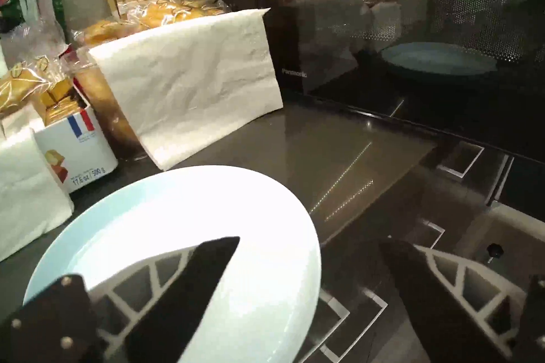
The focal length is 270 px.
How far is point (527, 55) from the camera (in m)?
0.176
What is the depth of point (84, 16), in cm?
43.3
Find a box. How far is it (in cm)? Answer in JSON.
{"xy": [75, 147], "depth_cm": 20.6}
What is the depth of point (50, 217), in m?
0.194
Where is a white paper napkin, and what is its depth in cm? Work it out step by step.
Position in the image: (187, 81)
Edge pixels: (174, 24), (232, 131)
Apparent size = sqrt((232 - 174)^2 + (131 - 24)^2) = 122 px
Physical size: about 12.3 cm
Depth = focal length * physical size / apparent size = 270 * 12.3 / 122 = 27.2 cm
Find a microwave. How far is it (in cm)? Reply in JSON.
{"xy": [502, 22], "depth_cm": 17.6}
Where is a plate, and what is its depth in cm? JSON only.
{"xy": [209, 201], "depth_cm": 19.5}
